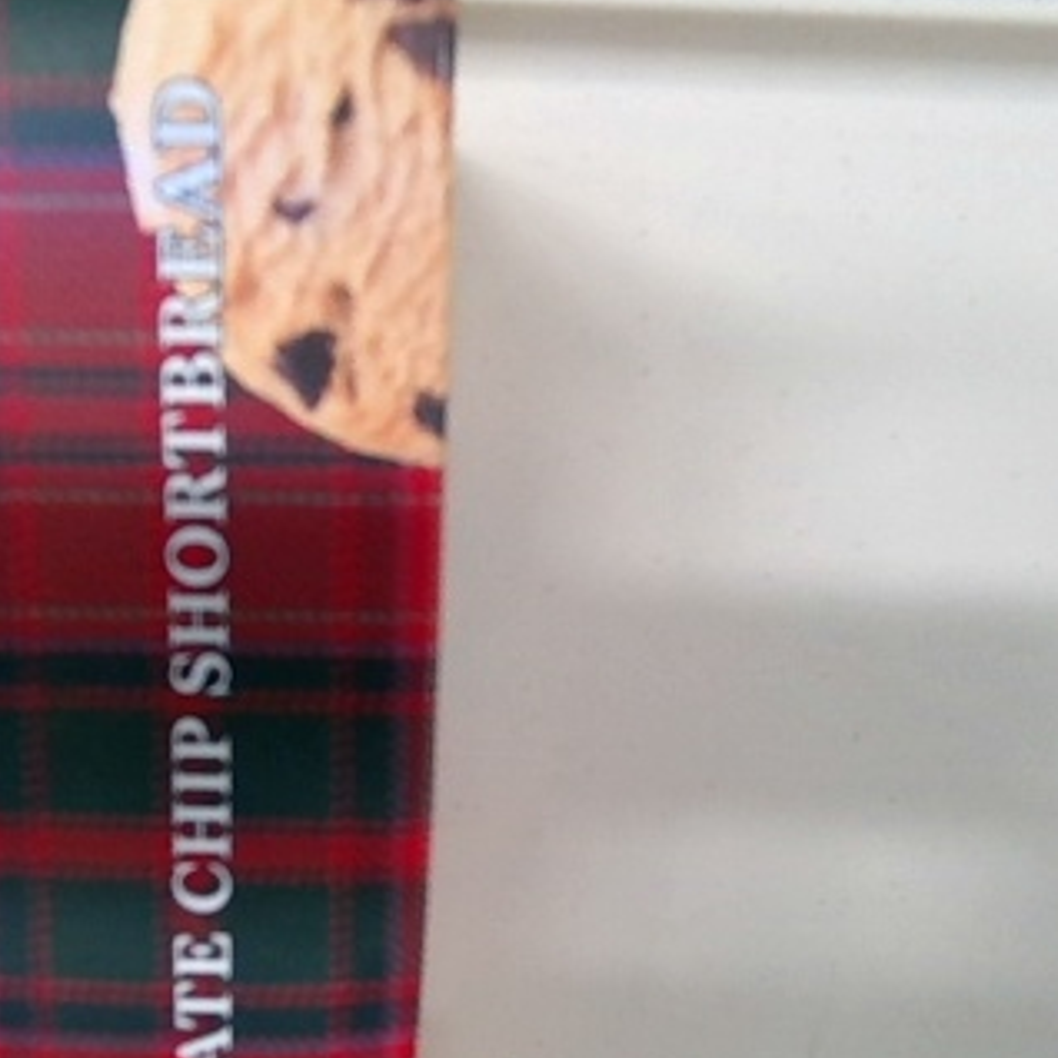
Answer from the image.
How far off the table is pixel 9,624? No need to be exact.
0.08 m
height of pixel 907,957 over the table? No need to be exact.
0.00 m
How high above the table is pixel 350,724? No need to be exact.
0.08 m
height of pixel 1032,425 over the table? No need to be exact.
0.00 m
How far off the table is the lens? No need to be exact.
0.18 m
